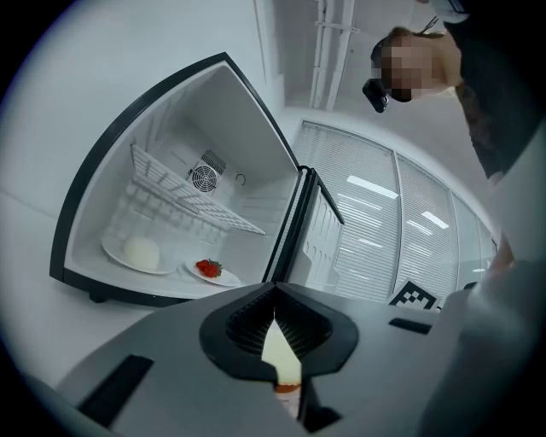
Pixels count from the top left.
Prompt: Give the range difference of the surface at (303, 118) relative to the strawberry plate at pixel (207, 269).
[A] 95.7 centimetres
[B] 195.5 centimetres
Response: [A] 95.7 centimetres

Prompt: From the camera, how far is the surface at (348, 246)?
[A] 52.9 centimetres
[B] 317.5 centimetres
[C] 96.2 centimetres
[D] 174.7 centimetres
Response: [C] 96.2 centimetres

Prompt: Depth of the surface at (356, 163) from the viewer?
[A] 109.3 centimetres
[B] 158.2 centimetres
Response: [A] 109.3 centimetres

Prompt: In this picture, how far from the camera is the surface at (250, 255)?
[A] 37.5 centimetres
[B] 19.0 centimetres
[C] 74.2 centimetres
[D] 146.9 centimetres
Response: [A] 37.5 centimetres

